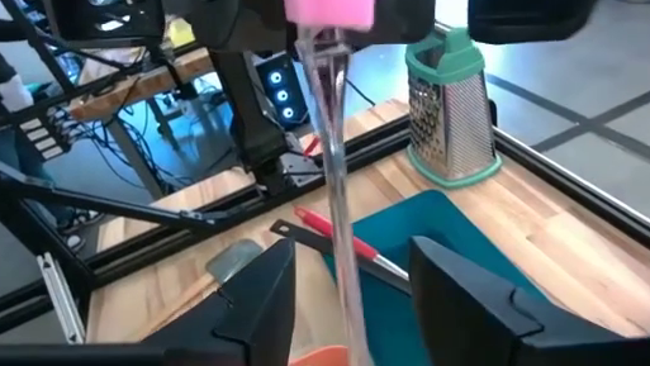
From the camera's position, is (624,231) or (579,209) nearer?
(624,231)

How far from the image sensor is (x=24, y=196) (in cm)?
57.3

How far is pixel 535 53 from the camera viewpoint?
269.6 cm

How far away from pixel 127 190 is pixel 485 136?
1711 mm

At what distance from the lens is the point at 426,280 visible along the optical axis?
0.095 m

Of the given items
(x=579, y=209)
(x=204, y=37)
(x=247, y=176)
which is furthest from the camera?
(x=247, y=176)

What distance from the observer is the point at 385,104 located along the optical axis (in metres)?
0.915

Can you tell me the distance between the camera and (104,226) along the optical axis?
83.5cm

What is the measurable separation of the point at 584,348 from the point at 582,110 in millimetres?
2465

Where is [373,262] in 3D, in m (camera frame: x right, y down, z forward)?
(0.059, 0.098, 0.510)

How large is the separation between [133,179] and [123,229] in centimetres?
119.2

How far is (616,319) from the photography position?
0.439 m

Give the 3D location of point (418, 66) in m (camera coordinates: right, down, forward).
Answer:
(0.136, -0.169, 0.602)

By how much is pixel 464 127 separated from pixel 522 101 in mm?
1958

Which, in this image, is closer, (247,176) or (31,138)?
(247,176)

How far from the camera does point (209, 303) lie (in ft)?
0.228

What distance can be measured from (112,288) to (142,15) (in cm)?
65.1

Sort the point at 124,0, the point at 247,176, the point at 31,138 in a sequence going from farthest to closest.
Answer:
the point at 31,138 > the point at 247,176 > the point at 124,0

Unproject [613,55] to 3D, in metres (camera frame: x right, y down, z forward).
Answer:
(1.708, -0.756, 2.435)

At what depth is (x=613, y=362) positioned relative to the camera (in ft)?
0.145

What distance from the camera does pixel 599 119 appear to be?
2022mm

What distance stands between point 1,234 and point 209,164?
161.0 centimetres
